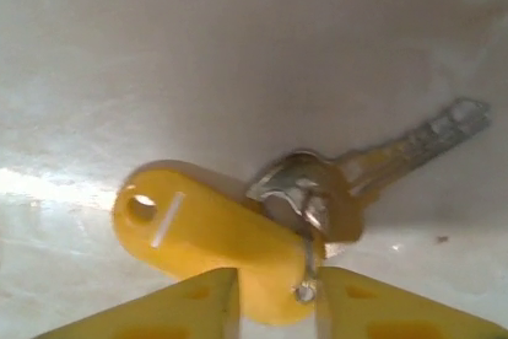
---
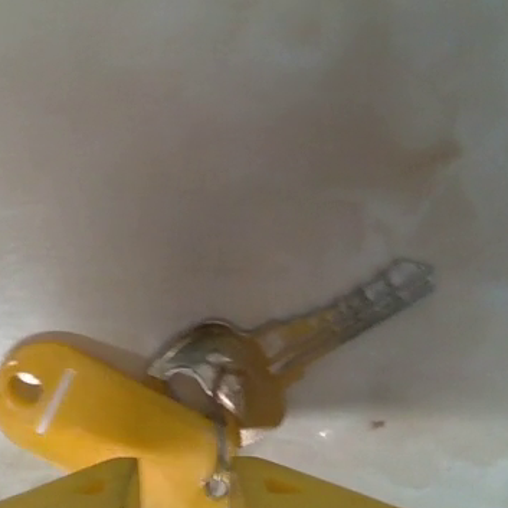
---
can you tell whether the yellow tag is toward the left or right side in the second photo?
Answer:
left
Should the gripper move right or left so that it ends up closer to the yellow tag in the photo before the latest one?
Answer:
left
